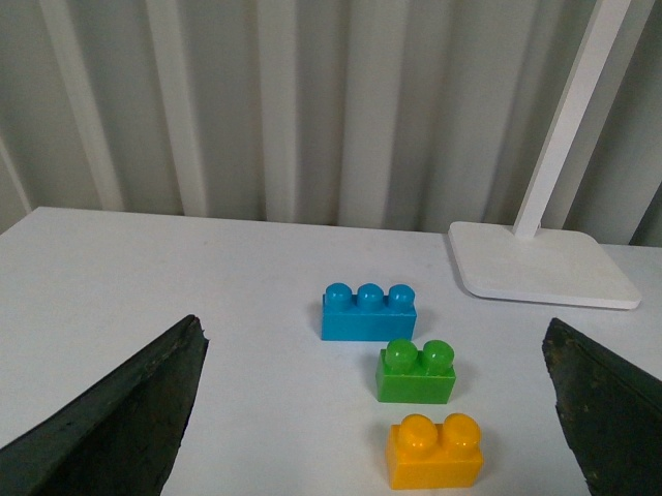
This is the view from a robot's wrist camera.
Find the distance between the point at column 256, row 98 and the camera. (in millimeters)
606 millimeters

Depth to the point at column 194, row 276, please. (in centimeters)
53.2 centimeters

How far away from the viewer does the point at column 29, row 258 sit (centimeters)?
54.2 centimeters

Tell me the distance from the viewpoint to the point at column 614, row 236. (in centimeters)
67.9 centimeters

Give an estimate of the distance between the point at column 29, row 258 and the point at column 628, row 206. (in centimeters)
88.1 centimeters

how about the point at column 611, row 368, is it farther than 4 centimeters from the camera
yes

